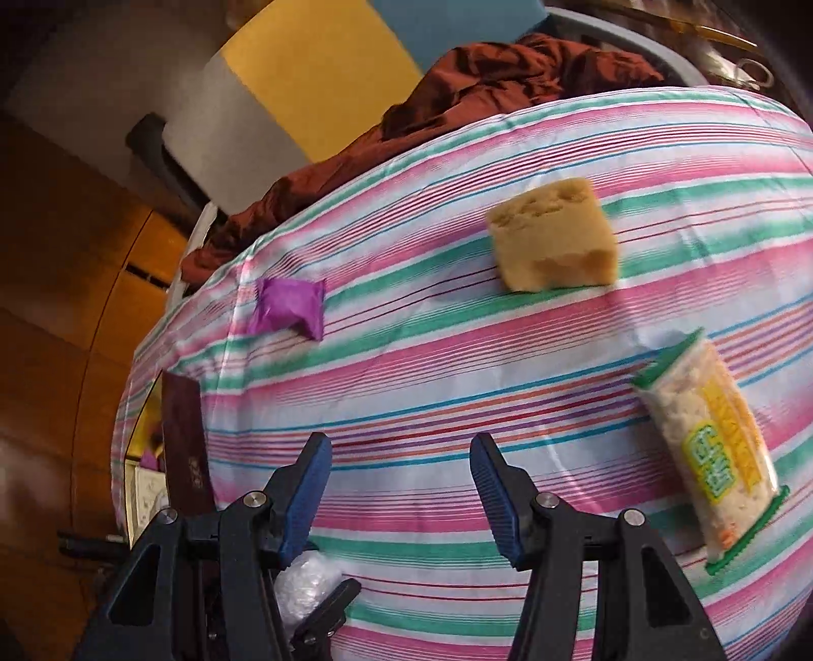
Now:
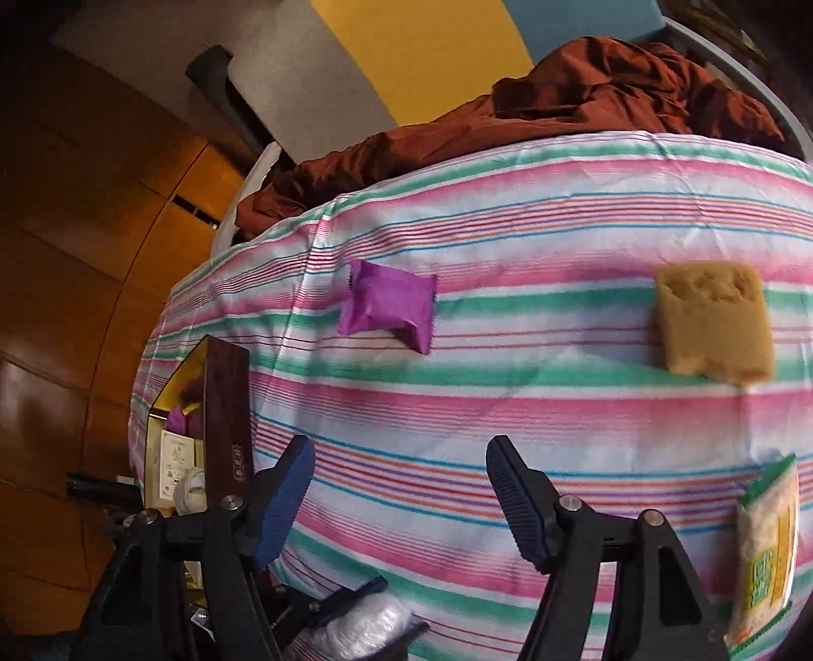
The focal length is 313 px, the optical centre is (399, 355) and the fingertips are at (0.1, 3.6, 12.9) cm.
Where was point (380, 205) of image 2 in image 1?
[286, 237]
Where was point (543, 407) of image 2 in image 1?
[411, 354]
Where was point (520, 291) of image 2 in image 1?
[385, 271]
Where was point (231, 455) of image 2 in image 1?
[189, 468]
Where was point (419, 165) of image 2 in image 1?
[316, 198]
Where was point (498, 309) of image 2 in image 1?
[370, 290]
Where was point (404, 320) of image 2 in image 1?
[296, 314]
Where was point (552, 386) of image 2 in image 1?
[415, 336]
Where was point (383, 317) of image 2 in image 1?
[279, 314]
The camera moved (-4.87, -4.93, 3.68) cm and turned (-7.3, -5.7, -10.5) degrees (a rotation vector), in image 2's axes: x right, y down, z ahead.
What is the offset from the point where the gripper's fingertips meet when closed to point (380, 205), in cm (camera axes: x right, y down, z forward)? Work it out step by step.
Same point in image 1: (286, 237)
Lens distortion: too large to triangulate
Estimated depth ≈ 26.9 cm
Right of the camera ≈ -1.8 cm
Down from the camera ≈ -14.1 cm
From the fingertips = (right, down, depth) − fingertips = (-1.8, -14.1, 26.9) − (0.1, 3.6, 12.9) = (-1.9, -17.7, 14.0) cm
Between the fingers? no
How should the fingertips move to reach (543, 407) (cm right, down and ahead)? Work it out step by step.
Same point in image 1: (411, 354)
Lens distortion: too large to triangulate
Estimated depth ≈ 15.2 cm
Right of the camera ≈ 7.7 cm
Down from the camera ≈ 2.8 cm
From the fingertips = (right, down, depth) − fingertips = (7.7, 2.8, 15.2) − (0.1, 3.6, 12.9) = (7.6, -0.8, 2.3) cm
Between the fingers? no
